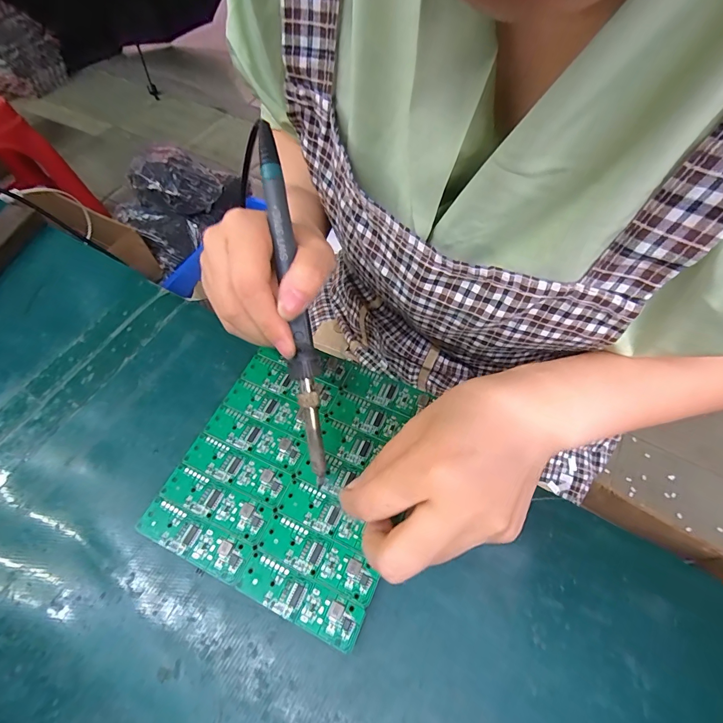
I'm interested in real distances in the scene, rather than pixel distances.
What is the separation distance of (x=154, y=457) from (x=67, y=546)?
0.064m

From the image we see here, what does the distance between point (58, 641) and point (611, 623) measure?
293 millimetres

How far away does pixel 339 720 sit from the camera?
0.592 feet

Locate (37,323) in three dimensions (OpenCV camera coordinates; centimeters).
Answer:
(-25.7, -3.0, 29.4)

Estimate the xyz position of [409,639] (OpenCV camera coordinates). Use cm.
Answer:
(2.5, 14.6, 19.4)

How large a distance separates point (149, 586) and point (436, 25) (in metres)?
0.305

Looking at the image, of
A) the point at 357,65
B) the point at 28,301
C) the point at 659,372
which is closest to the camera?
the point at 357,65

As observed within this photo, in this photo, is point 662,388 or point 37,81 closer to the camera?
point 662,388

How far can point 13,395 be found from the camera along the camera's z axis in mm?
263

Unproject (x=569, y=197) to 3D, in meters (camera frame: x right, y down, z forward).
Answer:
(0.091, -0.072, 0.162)

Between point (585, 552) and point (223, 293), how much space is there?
0.830ft

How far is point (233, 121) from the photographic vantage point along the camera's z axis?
1.759m

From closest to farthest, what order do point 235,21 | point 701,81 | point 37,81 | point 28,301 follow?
point 701,81, point 235,21, point 28,301, point 37,81

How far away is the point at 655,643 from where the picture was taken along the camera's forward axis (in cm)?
19.2

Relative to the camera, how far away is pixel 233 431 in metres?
0.241

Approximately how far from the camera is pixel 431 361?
32.4 cm

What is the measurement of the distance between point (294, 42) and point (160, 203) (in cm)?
95.1

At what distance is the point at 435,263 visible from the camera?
19.5 cm

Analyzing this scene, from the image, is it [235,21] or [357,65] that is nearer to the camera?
[357,65]

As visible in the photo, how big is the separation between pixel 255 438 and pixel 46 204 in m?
0.568

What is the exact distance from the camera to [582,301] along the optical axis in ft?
0.602

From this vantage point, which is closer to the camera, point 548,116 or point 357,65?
point 548,116

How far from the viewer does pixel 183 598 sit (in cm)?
20.6
